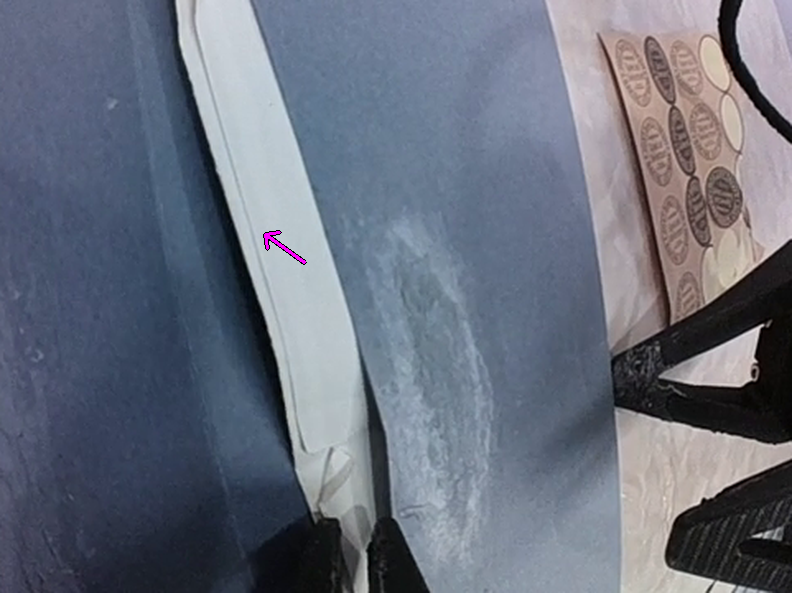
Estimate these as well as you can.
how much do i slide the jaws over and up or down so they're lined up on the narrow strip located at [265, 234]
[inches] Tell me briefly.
Move 0.6 inches left and 1.9 inches up to align with the narrow strip located at [265, 234].

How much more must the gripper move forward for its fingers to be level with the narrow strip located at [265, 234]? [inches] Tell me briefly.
Something like 0.8 inches.

